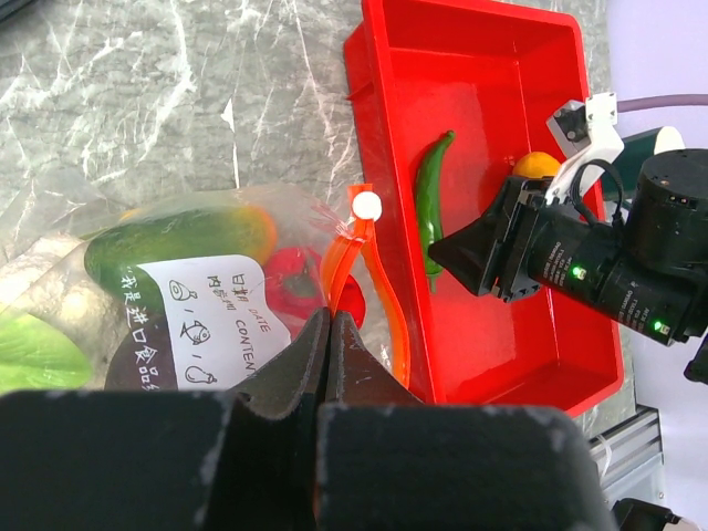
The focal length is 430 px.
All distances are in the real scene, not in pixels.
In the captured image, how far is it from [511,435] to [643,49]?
2.747 feet

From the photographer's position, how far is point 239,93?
365 millimetres

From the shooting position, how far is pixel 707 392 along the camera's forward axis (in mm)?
645

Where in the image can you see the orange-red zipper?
[382, 281]

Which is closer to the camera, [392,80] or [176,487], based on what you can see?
[176,487]

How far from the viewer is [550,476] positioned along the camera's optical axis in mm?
30

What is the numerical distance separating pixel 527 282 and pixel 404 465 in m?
0.344

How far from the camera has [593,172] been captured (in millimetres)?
333

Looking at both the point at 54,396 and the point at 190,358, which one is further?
the point at 190,358

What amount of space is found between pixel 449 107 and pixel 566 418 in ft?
1.621

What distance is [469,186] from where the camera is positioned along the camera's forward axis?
0.493 metres

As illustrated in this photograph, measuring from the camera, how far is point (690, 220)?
0.758 feet

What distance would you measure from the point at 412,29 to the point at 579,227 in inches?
9.84

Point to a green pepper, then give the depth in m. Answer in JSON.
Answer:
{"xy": [429, 200], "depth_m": 0.432}

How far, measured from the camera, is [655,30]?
0.642 m

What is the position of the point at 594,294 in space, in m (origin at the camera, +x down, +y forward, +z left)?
(0.018, 0.296, -0.167)

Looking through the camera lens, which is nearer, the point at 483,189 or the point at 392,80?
the point at 392,80

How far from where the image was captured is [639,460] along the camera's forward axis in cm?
67.5

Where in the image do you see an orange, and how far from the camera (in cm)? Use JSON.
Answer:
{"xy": [534, 164], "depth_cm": 49.3}

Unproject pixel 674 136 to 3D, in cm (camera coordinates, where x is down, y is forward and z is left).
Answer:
(-16.0, 51.9, -39.0)
